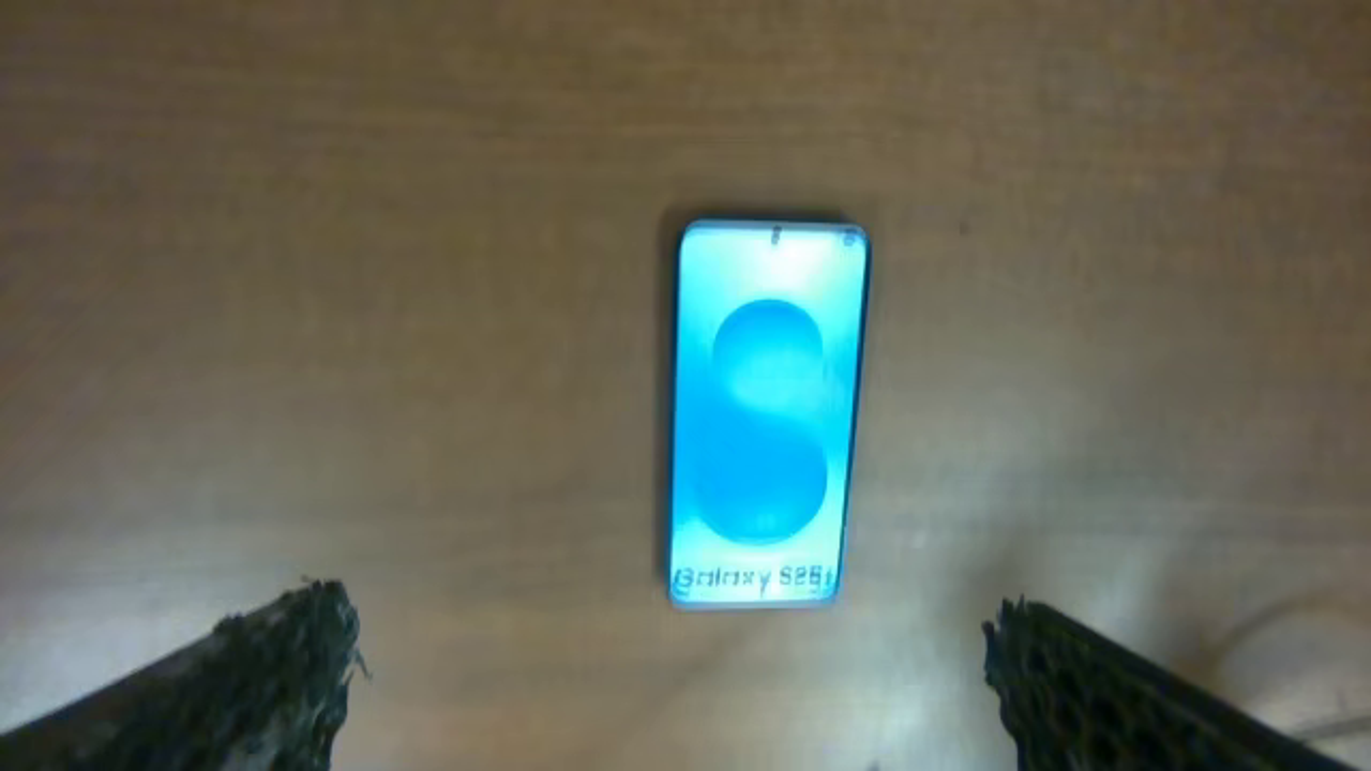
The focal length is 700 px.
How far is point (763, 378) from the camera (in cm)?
27.5
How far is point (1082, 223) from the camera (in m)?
0.28
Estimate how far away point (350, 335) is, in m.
0.27
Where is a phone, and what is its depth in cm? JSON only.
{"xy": [774, 277], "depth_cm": 26.6}
